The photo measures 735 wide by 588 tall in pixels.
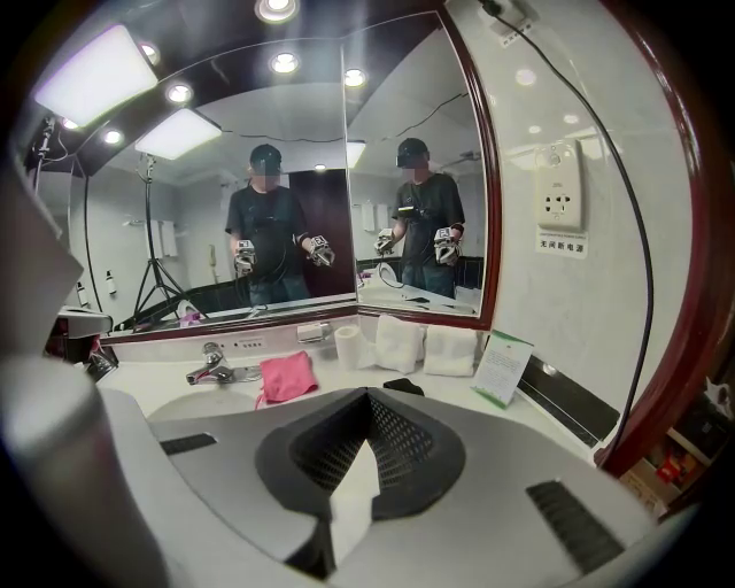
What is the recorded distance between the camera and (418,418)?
0.064m

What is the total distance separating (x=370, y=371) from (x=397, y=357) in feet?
0.270

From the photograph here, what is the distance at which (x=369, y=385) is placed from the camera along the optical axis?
15.32 inches

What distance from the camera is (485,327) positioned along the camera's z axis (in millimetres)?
385

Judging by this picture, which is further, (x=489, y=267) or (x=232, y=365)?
(x=232, y=365)

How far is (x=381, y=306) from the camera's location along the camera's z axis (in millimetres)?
510

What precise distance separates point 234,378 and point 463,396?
0.599 m

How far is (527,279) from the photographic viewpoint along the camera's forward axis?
27.5cm

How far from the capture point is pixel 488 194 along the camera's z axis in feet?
0.998

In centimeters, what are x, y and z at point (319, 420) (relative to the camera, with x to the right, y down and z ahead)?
(-2.1, 5.1, 6.2)

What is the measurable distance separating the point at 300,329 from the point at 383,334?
9.09 inches

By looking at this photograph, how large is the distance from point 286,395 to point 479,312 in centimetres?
51.0

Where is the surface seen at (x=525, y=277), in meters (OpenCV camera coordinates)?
(0.315, -0.042, 0.279)

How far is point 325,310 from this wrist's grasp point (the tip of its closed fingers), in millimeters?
434

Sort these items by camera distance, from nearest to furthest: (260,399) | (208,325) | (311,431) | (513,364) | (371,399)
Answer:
(311,431)
(371,399)
(513,364)
(260,399)
(208,325)

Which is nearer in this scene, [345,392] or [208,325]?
[345,392]

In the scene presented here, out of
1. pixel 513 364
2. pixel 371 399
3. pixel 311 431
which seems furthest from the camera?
pixel 513 364

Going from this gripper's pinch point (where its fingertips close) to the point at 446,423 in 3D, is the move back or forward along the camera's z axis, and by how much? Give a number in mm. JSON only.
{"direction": "back", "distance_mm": 48}

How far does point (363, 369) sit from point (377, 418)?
1.246 ft

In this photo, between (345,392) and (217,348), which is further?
(217,348)

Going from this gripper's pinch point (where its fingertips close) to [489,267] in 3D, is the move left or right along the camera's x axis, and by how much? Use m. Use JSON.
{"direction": "right", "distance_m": 0.285}

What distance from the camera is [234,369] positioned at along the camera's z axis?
433mm

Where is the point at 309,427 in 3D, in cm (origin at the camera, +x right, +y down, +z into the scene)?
(-2.3, 5.0, 5.5)

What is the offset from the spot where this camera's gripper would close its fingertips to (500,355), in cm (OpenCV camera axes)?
(27.4, 6.4, 18.8)

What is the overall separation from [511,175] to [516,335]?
343 mm

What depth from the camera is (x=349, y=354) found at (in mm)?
434

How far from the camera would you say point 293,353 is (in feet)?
1.701
